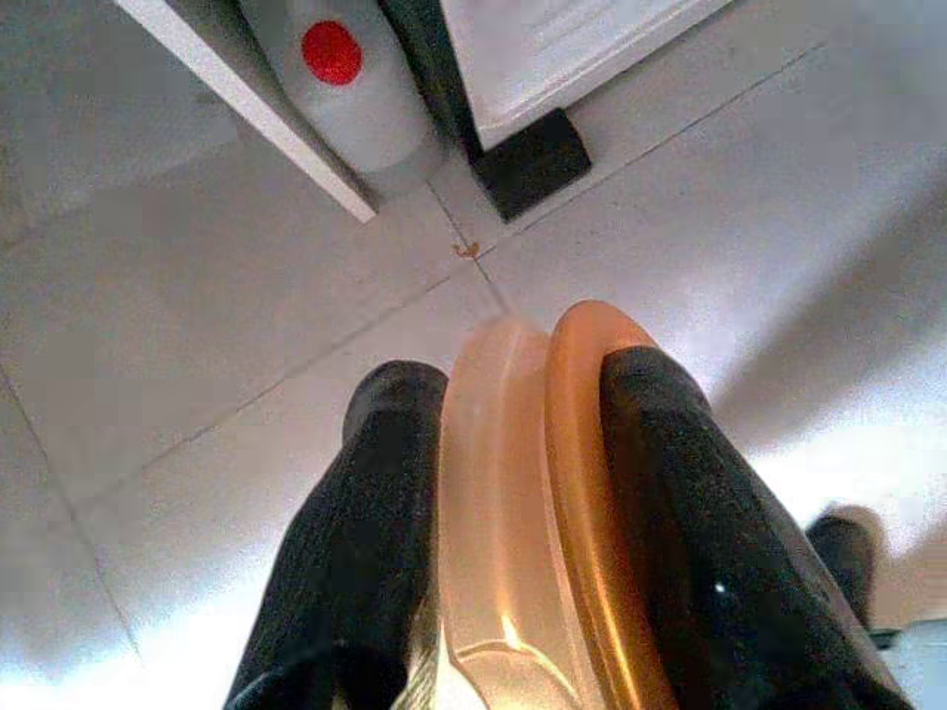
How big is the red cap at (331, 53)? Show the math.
True span ≈ 4.0 cm
Edge pixels: (311, 72), (352, 36)
Span in pixels = sqrt((352 - 311)^2 + (72 - 36)^2) = 55 px
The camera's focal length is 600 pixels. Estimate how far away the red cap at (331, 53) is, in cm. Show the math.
Depth = focal length * true span / span in pixels = 600 * 4.0 / 55 = 43.6 cm
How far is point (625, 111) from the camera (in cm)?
64.3
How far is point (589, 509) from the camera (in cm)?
6.9
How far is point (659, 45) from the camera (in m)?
0.623
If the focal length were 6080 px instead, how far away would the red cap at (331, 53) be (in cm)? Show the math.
Depth = focal length * true span / span in pixels = 6080 * 4.0 / 55 = 442.2 cm
